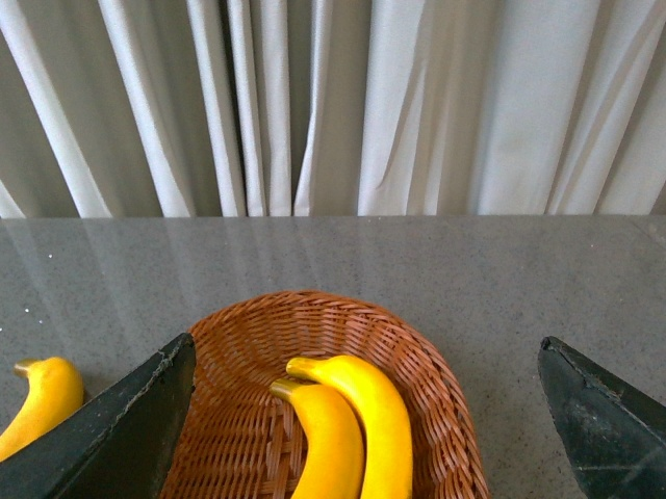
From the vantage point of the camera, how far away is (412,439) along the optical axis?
29.8cm

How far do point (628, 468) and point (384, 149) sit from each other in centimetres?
52.2

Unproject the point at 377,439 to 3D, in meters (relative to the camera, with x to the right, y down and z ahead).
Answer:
(0.029, 0.123, 0.274)

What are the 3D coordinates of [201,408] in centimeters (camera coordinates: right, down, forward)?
(-10.7, 12.5, 33.4)

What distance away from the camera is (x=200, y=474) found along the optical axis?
29.5 cm

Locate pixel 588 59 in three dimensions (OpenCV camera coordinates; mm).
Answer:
(308, -235, 495)

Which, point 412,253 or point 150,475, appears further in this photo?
point 412,253

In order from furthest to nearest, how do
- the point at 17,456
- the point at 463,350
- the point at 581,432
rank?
the point at 463,350, the point at 581,432, the point at 17,456

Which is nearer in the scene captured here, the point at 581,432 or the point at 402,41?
the point at 581,432

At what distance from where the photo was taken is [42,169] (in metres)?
0.639

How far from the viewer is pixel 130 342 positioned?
1.393 ft

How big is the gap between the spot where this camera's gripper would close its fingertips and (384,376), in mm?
235

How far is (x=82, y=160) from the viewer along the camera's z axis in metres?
0.598

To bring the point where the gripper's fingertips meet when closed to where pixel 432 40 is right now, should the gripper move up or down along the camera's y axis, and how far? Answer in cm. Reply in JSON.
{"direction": "up", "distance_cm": 27.4}

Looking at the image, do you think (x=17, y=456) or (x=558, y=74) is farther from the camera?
(x=558, y=74)

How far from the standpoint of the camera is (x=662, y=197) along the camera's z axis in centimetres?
61.2

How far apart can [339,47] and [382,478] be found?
477mm

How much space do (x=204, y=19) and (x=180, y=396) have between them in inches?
20.45

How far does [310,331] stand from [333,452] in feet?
0.423

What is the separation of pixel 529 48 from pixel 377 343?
0.403 metres

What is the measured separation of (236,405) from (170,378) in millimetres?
281

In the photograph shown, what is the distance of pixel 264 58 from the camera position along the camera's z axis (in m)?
0.510

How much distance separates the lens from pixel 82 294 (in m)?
0.491

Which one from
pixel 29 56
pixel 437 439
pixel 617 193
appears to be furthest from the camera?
pixel 617 193

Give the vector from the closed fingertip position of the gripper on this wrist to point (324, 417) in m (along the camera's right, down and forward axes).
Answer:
(-0.014, 0.094, 0.193)

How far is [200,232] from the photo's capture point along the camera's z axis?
61.1 cm

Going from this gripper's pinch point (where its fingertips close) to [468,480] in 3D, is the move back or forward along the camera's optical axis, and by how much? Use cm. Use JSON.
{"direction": "forward", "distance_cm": 13.6}
